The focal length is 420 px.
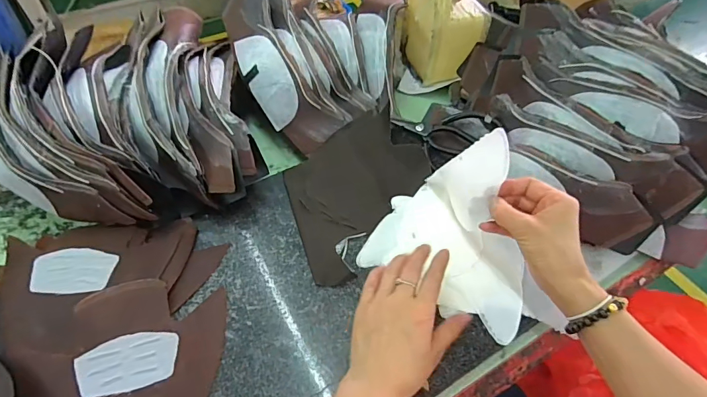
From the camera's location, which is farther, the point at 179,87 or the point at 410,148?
the point at 410,148

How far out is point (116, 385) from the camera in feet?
1.307

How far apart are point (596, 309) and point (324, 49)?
19.14 inches

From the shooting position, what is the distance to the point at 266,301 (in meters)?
0.457

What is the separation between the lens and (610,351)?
1.140 ft

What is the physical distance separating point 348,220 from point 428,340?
18.9 centimetres

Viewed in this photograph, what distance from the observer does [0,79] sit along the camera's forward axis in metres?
0.486

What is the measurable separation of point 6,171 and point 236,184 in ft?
0.836

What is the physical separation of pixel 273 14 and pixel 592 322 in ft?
1.876

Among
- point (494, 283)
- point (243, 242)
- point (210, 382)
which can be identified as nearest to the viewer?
point (210, 382)

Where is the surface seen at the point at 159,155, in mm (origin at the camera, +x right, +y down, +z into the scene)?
(-246, -55, 527)

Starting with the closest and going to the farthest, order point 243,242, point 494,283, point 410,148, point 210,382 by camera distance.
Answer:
point 210,382, point 494,283, point 243,242, point 410,148

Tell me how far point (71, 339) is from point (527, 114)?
0.574m

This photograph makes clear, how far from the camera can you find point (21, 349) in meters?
0.409

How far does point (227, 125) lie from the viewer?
0.514 metres

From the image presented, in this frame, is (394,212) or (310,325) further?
(394,212)

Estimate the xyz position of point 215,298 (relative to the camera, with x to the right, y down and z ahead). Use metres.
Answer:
(-0.154, 0.111, 0.462)

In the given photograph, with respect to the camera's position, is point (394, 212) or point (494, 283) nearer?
point (494, 283)

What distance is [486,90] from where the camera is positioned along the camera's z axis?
615mm

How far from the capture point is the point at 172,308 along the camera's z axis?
449 millimetres

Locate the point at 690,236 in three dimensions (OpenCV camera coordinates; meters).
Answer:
(0.419, 0.047, 0.516)

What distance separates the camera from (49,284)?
450mm

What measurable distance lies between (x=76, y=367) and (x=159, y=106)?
299 millimetres
